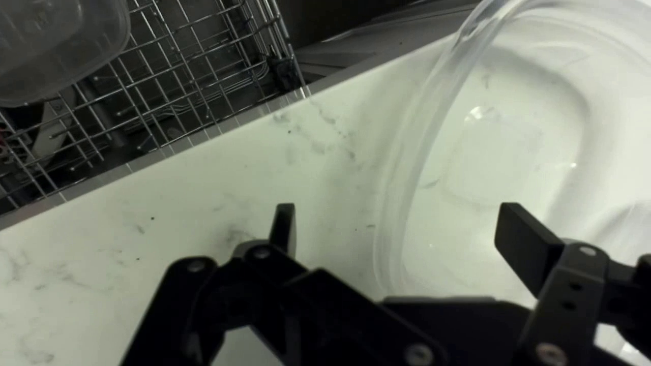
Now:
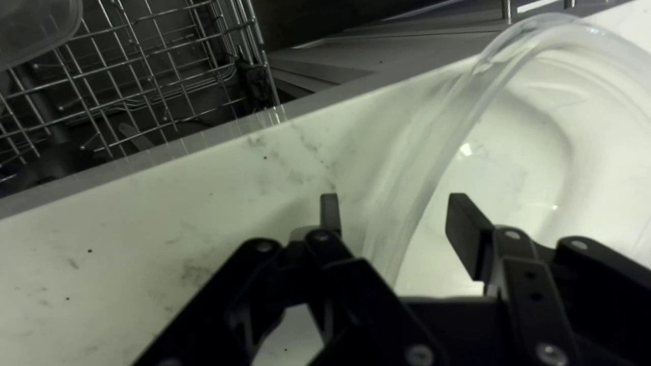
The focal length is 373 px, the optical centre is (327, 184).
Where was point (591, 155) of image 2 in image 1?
[610, 111]
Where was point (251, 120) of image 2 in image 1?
[277, 102]
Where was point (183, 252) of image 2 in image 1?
[226, 218]
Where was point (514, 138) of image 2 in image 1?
[524, 99]
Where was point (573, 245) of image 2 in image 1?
on the gripper
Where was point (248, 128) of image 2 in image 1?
[274, 108]
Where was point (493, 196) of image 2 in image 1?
[508, 157]
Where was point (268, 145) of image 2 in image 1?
[291, 120]
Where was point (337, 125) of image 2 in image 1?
[351, 98]
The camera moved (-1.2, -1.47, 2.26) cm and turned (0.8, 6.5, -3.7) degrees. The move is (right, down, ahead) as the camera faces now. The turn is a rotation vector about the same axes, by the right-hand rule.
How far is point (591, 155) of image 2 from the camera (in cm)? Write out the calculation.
Same point in image 1: (610, 111)
Lens distortion: small
Without the rotation = (610, 111) rotated by (-0.8, -6.5, 3.7) degrees = (551, 137)
Shift in x = 551 - 591 = -40 px
Pixels from centre = 551 - 327 = 224 px
Depth = (focal length * move right - pixels from centre * move ahead) / shift = (373 * (-1.2) - 224 * 2.26) / (-40) = (-447.6 - 506.24) / (-40) = -953.84 / (-40) = 23.8 cm
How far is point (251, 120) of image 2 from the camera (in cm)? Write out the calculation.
Same point in image 1: (277, 102)
Lens distortion: small
Without the rotation = (277, 102) rotated by (-0.8, -6.5, 3.7) degrees = (239, 101)
Shift in y = 101 - 120 = -19 px
Pixels from centre = 101 - 184 = -83 px
Depth = (focal length * move down - pixels from centre * move ahead) / shift = (373 * (-1.47) - (-83) * 2.26) / (-19) = (-548.31 - (-187.58)) / (-19) = -360.73 / (-19) = 19.0 cm
